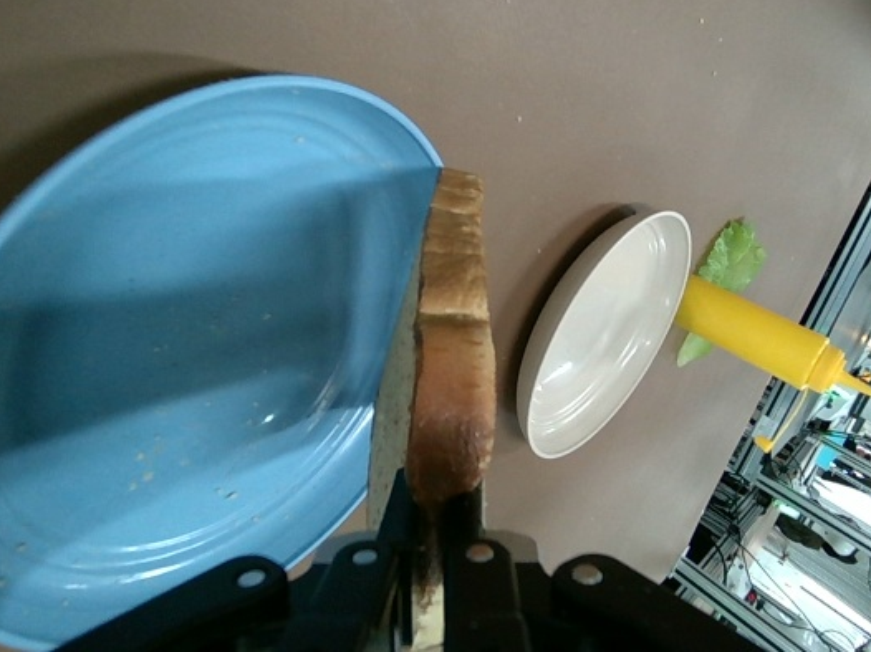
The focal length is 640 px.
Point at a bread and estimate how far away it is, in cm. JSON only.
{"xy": [456, 399], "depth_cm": 13.3}
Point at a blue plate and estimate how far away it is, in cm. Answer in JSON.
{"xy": [168, 328], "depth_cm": 21.3}
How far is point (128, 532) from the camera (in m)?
0.230
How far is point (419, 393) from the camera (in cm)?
13.3
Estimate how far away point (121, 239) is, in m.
0.186
